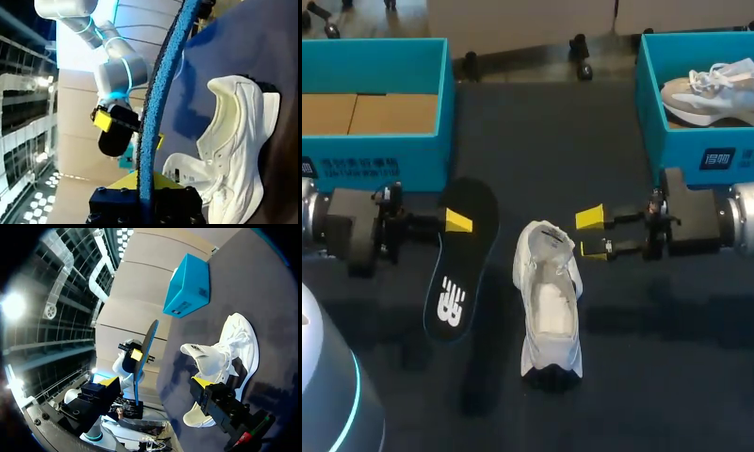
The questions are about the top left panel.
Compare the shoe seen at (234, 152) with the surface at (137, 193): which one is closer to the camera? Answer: The surface at (137, 193) is nearer.
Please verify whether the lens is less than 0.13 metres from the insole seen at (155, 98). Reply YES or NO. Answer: YES
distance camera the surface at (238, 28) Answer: Somewhere near 0.33 metres.
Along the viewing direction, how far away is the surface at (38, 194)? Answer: 4.47 metres.
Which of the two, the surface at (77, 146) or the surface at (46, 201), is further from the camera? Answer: The farther one is the surface at (46, 201).
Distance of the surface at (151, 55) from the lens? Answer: Looks like 2.22 metres.
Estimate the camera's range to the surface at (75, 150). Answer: I'd say 2.47 metres.
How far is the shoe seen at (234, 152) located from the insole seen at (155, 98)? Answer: It comes to 0.19 metres.
